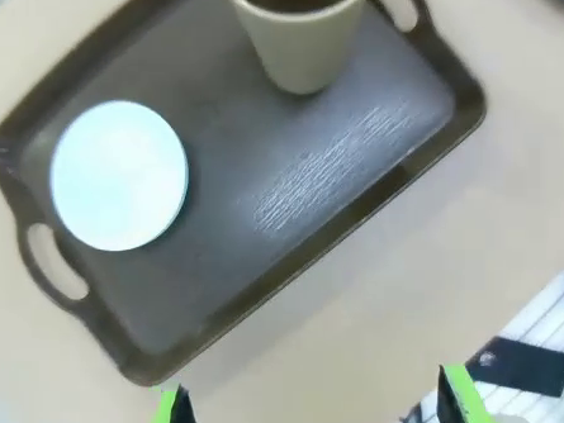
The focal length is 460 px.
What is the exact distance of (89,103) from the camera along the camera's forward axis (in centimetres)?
37.6

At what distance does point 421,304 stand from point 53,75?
0.394 m

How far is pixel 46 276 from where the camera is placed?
37.5cm

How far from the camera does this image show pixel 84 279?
375 millimetres

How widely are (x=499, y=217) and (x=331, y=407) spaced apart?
233mm

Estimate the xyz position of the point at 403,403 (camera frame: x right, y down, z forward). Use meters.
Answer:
(0.112, 0.178, 0.391)

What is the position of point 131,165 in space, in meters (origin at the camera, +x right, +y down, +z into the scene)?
(-0.122, -0.037, 0.357)

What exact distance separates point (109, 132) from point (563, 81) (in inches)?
17.22

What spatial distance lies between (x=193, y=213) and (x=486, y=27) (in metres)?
0.327

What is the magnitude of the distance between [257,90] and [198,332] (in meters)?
0.211

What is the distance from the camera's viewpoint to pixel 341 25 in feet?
0.805

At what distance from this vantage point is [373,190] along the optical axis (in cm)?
38.1

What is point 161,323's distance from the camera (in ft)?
1.231

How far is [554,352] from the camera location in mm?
525

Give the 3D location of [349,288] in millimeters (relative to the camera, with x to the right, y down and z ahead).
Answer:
(58, 66, 388)

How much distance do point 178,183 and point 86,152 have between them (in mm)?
87

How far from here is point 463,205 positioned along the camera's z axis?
15.46 inches

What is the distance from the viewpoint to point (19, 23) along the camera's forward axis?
37.9 cm
